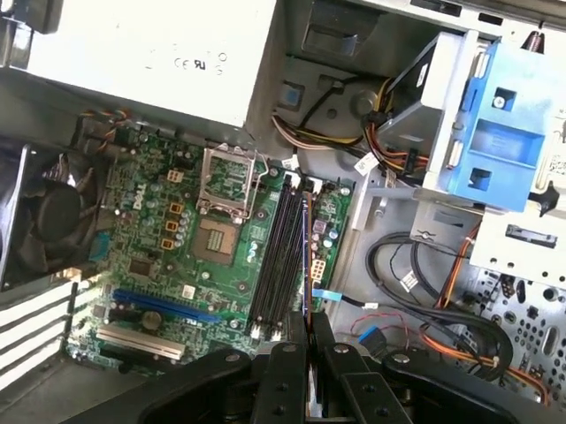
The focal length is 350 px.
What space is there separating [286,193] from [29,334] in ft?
0.853

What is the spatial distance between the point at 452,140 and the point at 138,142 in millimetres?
281

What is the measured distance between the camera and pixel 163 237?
1.142 feet

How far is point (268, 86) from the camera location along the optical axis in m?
0.254

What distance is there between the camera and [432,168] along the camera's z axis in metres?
0.190

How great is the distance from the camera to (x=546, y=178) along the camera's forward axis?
0.633 feet

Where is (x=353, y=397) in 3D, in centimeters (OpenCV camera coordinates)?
(1.7, 4.4, 8.4)

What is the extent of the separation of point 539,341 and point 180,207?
321mm

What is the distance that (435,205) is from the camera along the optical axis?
11.73 inches

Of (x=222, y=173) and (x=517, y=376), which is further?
(x=222, y=173)

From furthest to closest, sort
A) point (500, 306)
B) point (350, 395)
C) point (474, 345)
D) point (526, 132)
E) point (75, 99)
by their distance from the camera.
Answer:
point (474, 345), point (500, 306), point (75, 99), point (526, 132), point (350, 395)

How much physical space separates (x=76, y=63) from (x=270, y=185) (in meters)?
0.187

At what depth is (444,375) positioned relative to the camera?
0.097 m

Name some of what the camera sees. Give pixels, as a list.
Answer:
- ram [307,256]

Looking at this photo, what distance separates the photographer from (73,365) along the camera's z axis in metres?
0.355

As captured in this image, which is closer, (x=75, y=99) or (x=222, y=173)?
(x=75, y=99)

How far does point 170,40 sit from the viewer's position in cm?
19.5

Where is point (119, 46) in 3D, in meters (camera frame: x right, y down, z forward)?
(-0.093, -0.096, 0.196)
